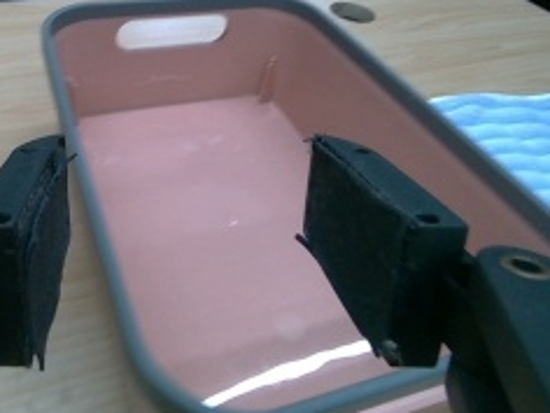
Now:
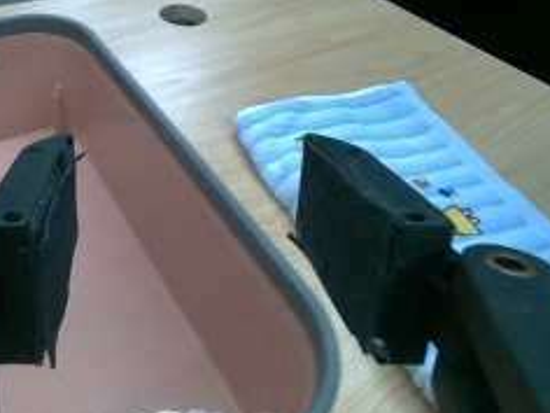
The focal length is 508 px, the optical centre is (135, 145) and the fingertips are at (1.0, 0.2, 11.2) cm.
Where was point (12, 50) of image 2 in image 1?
[241, 21]
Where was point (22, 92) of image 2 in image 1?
[239, 59]
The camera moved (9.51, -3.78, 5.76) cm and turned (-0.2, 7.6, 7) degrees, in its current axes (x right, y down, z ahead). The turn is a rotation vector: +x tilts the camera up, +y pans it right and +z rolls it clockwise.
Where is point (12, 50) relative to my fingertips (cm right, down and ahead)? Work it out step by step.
Same point in image 1: (241, 21)
Lens distortion: small
With the camera's turn undone = (241, 21) rotated by (0.2, -7.6, -7) degrees = (157, 13)
Shift in x = 157 − 12 = 145 px
Pixels from centre = 157 − 135 = 22 px
Depth = (focal length × move right − pixels from centre × move ahead) / shift = (508 × 9.51 − 22 × 5.76) / 145 = (4831.08 − 126.72) / 145 = 4704.36 / 145 = 32.4 cm
Right of the camera = (x − centre x) × depth / focal length = (12 − 135) × 32.4 / 508 = -7.8 cm
Down from the camera = (y − centre y) × depth / focal length = (50 − 145) × 32.4 / 508 = -6.1 cm
From the fingertips = (right, down, depth) − fingertips = (-7.8, -6.1, 32.4) − (1.0, 0.2, 11.2) = (-8.8, -6.3, 21.2) cm
Would closing now pinch that exact spot? no
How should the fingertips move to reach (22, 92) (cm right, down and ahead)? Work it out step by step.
Same point in image 1: (239, 59)
Lens distortion: small
With the camera's turn undone = (239, 59) rotated by (0.2, -7.6, -7) degrees = (159, 51)
Shift in x = 159 − 22 = 137 px
Pixels from centre = 159 − 135 = 24 px
Depth = (focal length × move right − pixels from centre × move ahead) / shift = (508 × 9.51 − 24 × 5.76) / 137 = (4831.08 − 138.24) / 137 = 4692.84 / 137 = 34.3 cm
Right of the camera = (x − centre x) × depth / focal length = (22 − 135) × 34.3 / 508 = -7.6 cm
Down from the camera = (y − centre y) × depth / focal length = (92 − 145) × 34.3 / 508 = -3.6 cm
From the fingertips = (right, down, depth) − fingertips = (-7.6, -3.6, 34.3) − (1.0, 0.2, 11.2) = (-8.6, -3.8, 23.1) cm
Would closing now pinch that exact spot? no
